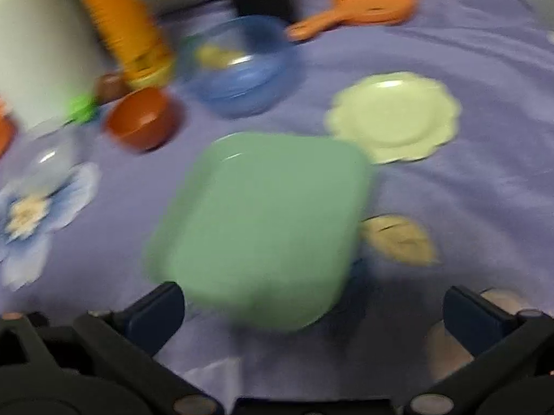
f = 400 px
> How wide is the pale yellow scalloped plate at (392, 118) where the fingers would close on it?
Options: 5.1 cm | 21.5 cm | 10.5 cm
10.5 cm
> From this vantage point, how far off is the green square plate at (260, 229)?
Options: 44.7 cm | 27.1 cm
27.1 cm
